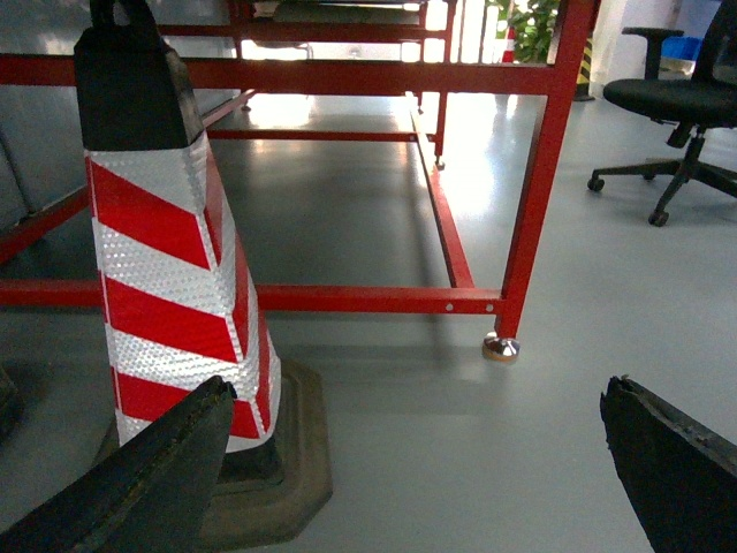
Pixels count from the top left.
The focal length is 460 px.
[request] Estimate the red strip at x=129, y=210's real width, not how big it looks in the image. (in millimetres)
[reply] 54
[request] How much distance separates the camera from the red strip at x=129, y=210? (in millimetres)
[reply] 491
